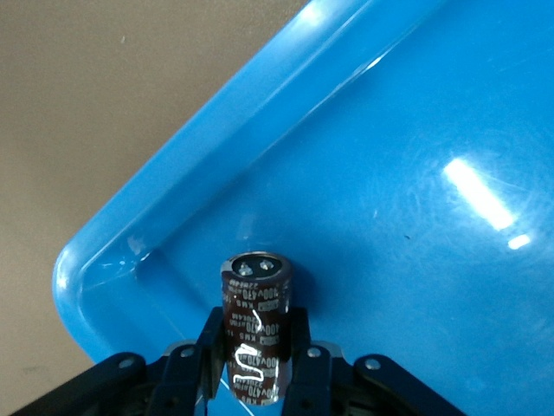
Looking at pixel (332, 370) and pixel (328, 137), what sits nearer the lens is pixel (332, 370).
Relative to the camera, pixel (280, 167) sits at a depth of 141 millimeters.
From the viewpoint of this photo, the capacitor located at (256, 302) is 131 millimeters away.
The depth at pixel (77, 118) is 159 millimeters.
Pixel (266, 383) is at a depth of 142 millimeters.
The straight-line distance between the capacitor located at (256, 302) and pixel (77, 118) is 122 millimeters.
The actual distance between pixel (266, 383) and pixel (311, 204) is close to 78 millimeters.
